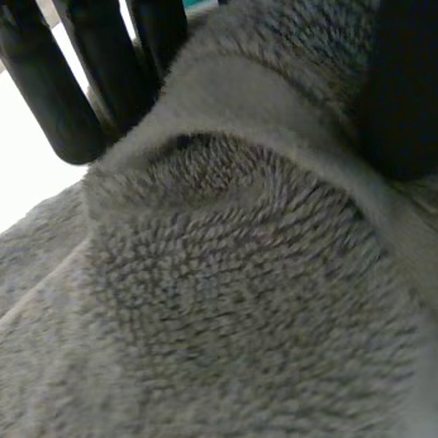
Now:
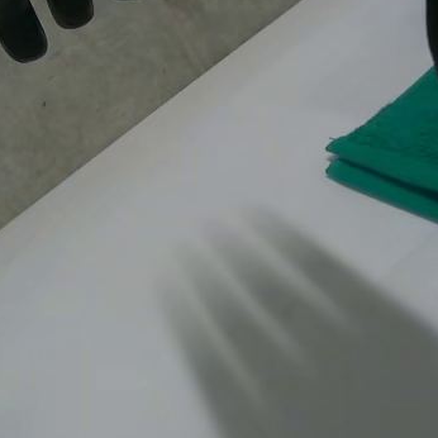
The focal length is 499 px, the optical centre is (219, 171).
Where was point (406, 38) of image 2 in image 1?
out of view
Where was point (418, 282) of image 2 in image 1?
out of view
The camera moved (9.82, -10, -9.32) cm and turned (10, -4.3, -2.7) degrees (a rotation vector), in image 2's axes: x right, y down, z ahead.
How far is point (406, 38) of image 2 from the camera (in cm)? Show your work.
In image 1: out of view, so can't triangulate
Depth by eye ~ 41.5 cm
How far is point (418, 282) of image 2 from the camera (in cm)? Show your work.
In image 1: out of view, so can't triangulate
Depth by eye ~ 21.2 cm
